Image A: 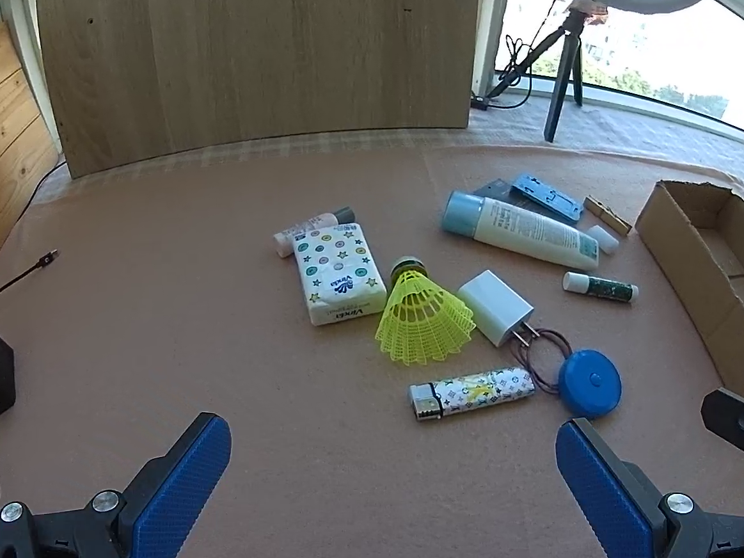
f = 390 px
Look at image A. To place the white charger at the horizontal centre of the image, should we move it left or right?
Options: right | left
left
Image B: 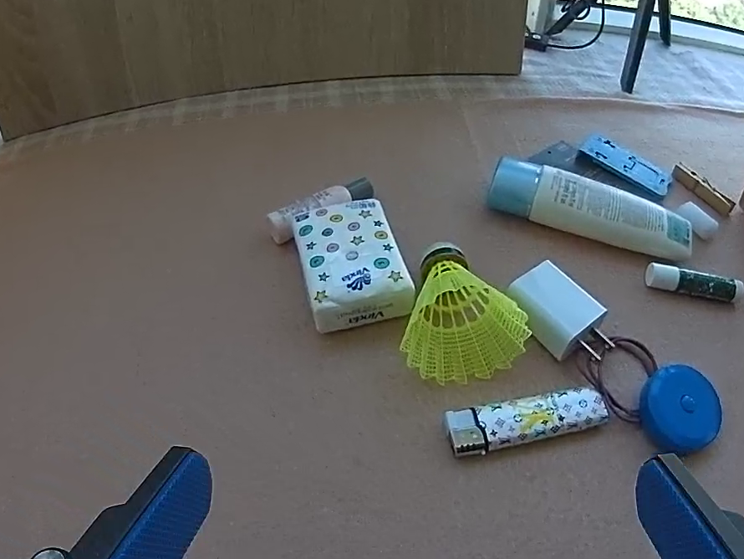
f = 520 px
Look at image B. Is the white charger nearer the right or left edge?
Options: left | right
right
